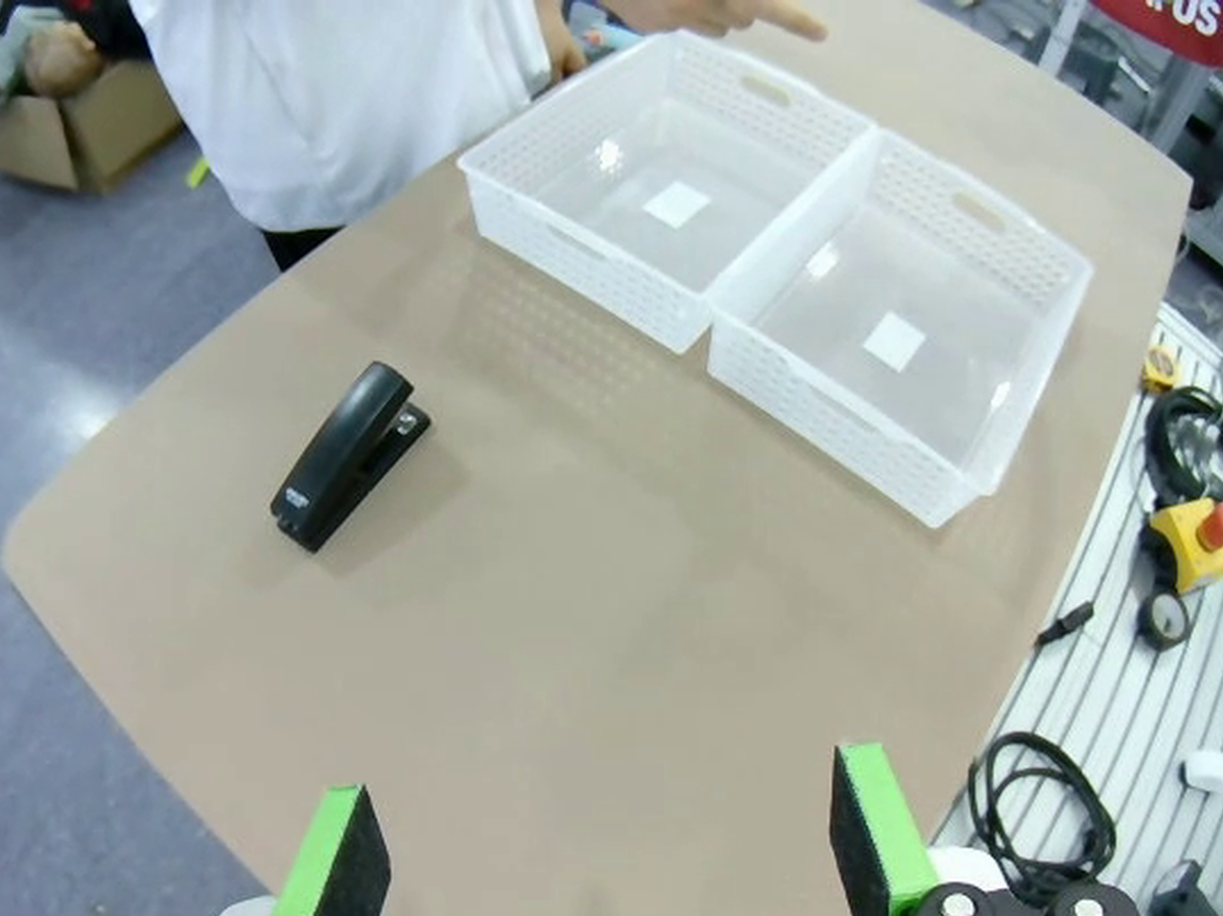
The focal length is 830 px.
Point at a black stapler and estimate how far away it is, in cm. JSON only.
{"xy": [373, 421], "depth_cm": 48.6}
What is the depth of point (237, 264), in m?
1.831
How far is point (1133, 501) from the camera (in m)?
0.678
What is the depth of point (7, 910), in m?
1.218
